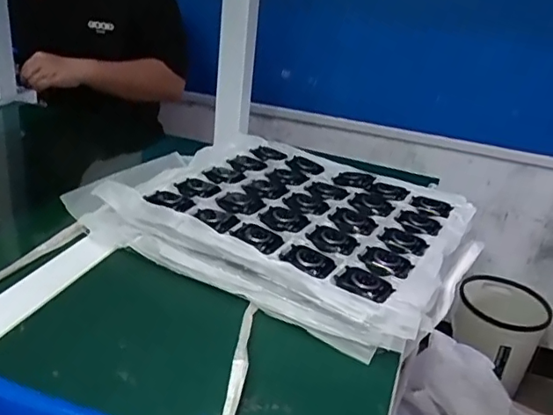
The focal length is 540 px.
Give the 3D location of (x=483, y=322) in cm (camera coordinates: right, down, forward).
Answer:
(41.2, 22.9, 108.3)

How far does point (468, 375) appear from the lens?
0.889 metres

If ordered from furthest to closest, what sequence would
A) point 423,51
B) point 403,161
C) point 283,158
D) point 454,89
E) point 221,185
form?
point 403,161 > point 454,89 > point 423,51 > point 283,158 > point 221,185

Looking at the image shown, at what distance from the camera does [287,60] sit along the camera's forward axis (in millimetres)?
1165

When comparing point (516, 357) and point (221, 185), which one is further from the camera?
point (516, 357)

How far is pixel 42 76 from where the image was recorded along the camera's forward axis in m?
1.068

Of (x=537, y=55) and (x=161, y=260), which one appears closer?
(x=161, y=260)

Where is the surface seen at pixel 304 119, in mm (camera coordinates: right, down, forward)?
(56, -177, 1086)

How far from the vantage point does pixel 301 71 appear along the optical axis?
1.167 m

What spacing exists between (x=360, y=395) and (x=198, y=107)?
2.600 feet

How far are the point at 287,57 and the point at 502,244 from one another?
59.5 centimetres

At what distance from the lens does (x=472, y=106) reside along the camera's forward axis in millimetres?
885

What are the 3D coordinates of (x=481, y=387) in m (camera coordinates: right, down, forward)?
(0.331, 0.290, 0.877)

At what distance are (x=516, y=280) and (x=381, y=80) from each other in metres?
0.534

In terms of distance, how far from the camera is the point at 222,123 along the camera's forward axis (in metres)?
0.747

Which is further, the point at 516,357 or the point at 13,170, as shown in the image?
the point at 516,357

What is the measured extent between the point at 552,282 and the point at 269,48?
0.788 metres

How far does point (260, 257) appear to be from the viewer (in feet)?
1.548

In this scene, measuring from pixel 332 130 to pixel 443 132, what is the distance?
21.1 cm

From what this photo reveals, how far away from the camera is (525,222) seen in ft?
3.523

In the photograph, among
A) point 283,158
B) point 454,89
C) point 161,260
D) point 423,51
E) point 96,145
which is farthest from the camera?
point 96,145

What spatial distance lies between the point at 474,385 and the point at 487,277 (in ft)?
1.109

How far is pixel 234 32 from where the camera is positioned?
720mm
